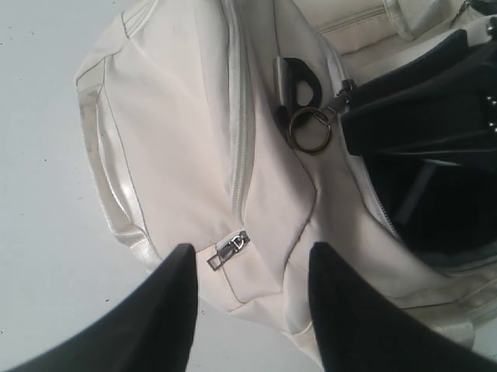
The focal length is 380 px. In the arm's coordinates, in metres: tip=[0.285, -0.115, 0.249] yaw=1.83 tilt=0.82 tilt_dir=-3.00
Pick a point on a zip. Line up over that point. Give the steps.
Zip: pixel (238, 242)
Where the gripper would land: (216, 323)
Error right in the image ≈ 0.012 m
Error up in the image ≈ 0.054 m
Image right, in the arm's axes = (cos(yaw), sin(yaw)) = (cos(1.83), sin(1.83)) = (-0.256, 0.967)
Image up, in the arm's axes = (-sin(yaw), cos(yaw)) = (-0.967, -0.256)
Move = error right · image right + error up · image up = 0.012 · (-0.256, 0.967) + 0.054 · (-0.967, -0.256) = (-0.055, -0.002) m
Target = tip + move = (0.285, -0.115) + (-0.055, -0.002) = (0.230, -0.117) m
Distance to move = √((-0.055)² + (-0.002)²) = 0.055 m
Lined up to begin with (within 0.02 m)? 0.055 ≥ 0.02, so no
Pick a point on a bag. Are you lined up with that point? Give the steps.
Bag: pixel (194, 163)
Where the gripper would land: (216, 323)
Error right in the image ≈ -0.025 m
Error up in the image ≈ 0.112 m
Image right, in the arm's axes = (cos(yaw), sin(yaw)) = (cos(1.83), sin(1.83)) = (-0.256, 0.967)
Image up, in the arm's axes = (-sin(yaw), cos(yaw)) = (-0.967, -0.256)
Move = error right · image right + error up · image up = -0.025 · (-0.256, 0.967) + 0.112 · (-0.967, -0.256) = (-0.102, -0.053) m
Target = tip + move = (0.285, -0.115) + (-0.102, -0.053) = (0.183, -0.168) m
Distance to move = √((-0.102)² + (-0.053)²) = 0.115 m
Lined up (within 0.02 m)? 0.115 ≥ 0.02, so no
